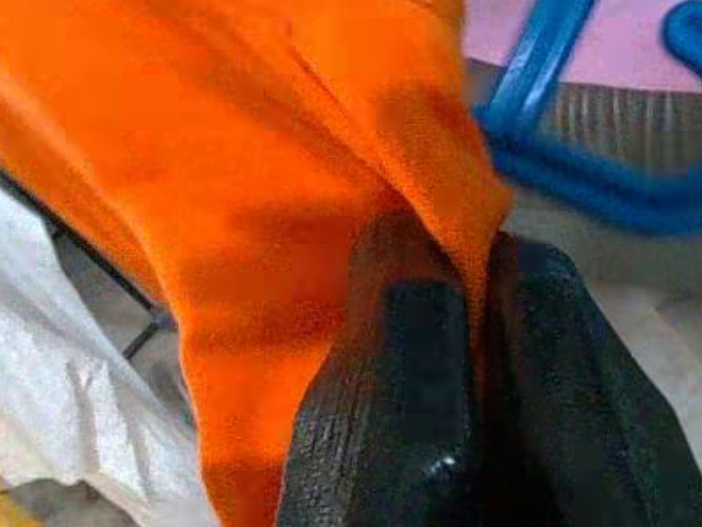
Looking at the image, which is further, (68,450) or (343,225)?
(68,450)

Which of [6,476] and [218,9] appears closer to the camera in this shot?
[218,9]

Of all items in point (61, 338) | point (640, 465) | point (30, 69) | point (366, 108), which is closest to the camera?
point (640, 465)

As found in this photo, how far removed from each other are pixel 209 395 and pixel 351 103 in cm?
4.5

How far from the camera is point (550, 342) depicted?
0.066 meters

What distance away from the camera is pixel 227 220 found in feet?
0.343

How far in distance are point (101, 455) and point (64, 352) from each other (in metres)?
0.139

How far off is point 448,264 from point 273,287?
0.118 feet

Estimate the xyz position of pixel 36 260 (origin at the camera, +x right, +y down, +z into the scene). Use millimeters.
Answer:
(-353, -5, 830)

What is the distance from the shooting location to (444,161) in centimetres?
8.1

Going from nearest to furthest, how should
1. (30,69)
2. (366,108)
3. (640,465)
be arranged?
(640,465), (366,108), (30,69)

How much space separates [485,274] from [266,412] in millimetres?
40

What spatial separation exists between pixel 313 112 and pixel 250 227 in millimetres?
19

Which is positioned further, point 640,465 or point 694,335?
point 694,335

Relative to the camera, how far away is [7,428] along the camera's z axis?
33.52 inches

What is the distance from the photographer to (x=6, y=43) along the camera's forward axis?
0.117 m

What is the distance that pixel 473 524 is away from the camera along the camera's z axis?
0.188 ft

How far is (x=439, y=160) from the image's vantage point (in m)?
0.081

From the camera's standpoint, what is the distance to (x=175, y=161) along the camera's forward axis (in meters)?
0.108

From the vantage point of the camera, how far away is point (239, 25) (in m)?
0.101

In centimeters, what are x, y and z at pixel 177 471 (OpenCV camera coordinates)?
(-22.5, 26.9, 96.8)

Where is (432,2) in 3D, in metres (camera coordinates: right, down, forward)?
(0.011, -0.036, 0.096)
